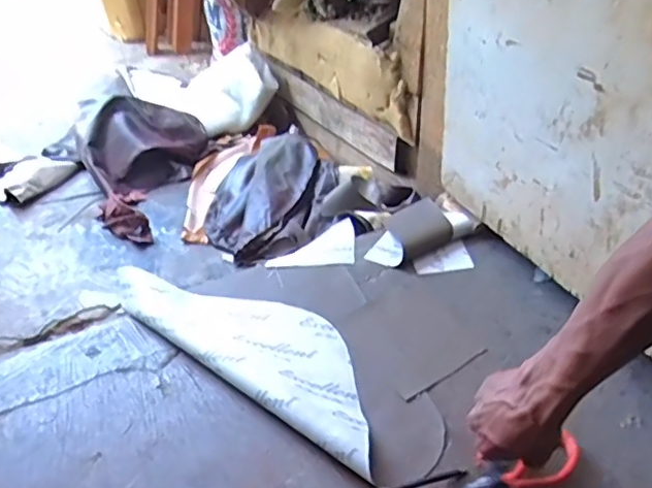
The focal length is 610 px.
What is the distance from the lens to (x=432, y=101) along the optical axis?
102.6cm

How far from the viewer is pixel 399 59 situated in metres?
1.055

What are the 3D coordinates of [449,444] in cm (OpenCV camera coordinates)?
(14.0, 22.7, 68.3)

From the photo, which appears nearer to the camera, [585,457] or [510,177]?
[585,457]

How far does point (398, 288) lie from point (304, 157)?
0.495m

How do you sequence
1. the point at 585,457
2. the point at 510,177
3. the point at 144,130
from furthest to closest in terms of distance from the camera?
1. the point at 144,130
2. the point at 510,177
3. the point at 585,457

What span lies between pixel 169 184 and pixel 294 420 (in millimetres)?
840

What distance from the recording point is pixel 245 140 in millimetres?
1494

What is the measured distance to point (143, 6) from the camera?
2070 millimetres

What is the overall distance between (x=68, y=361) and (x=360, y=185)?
1.957ft

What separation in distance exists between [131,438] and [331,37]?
852 mm

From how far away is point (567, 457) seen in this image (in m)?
0.651

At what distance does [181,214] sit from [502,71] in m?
0.753

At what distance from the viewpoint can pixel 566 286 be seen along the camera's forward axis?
0.810m

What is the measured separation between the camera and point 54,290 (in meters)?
1.117

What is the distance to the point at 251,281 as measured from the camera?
3.019 feet

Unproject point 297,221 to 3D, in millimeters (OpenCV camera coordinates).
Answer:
(-54, -43, 1162)

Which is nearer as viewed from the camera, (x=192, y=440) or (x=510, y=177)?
(x=192, y=440)

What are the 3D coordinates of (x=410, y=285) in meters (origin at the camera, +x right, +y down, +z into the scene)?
(0.125, 0.061, 0.897)

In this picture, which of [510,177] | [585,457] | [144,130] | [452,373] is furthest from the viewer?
[144,130]

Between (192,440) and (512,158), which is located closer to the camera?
(192,440)

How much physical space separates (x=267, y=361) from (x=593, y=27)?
0.533m

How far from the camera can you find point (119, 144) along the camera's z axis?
4.532ft
